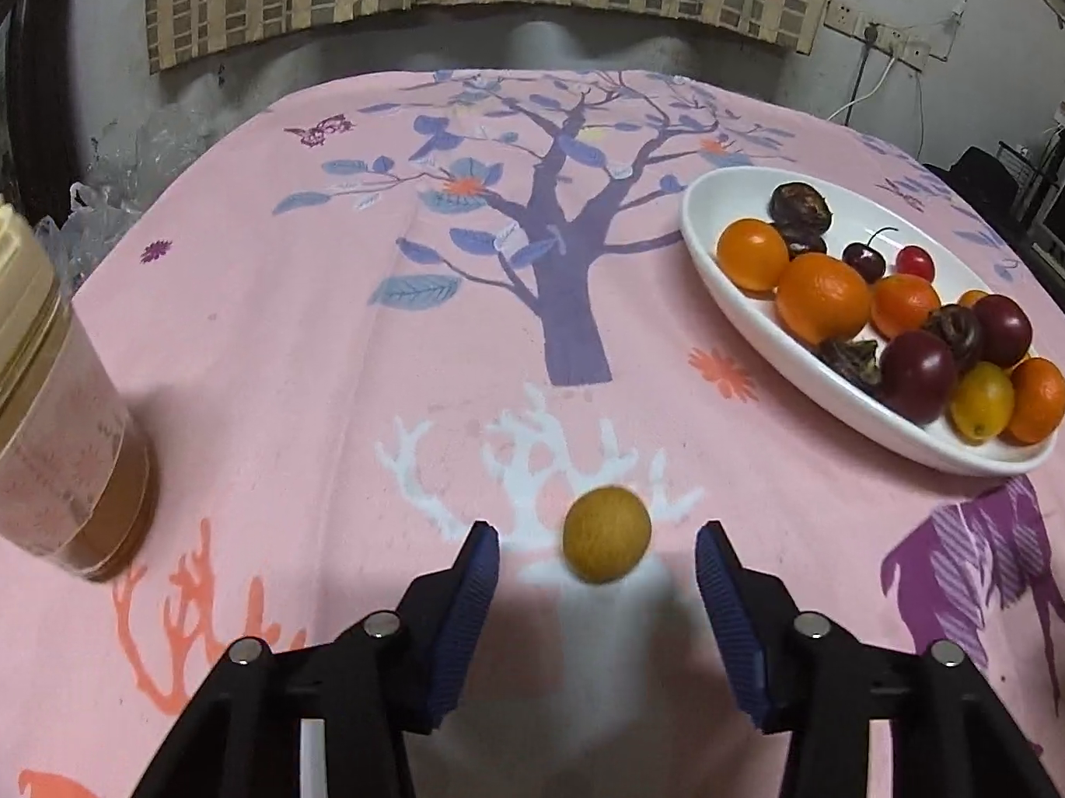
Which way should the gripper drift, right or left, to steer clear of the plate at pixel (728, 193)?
left

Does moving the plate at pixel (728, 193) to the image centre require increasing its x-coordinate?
no

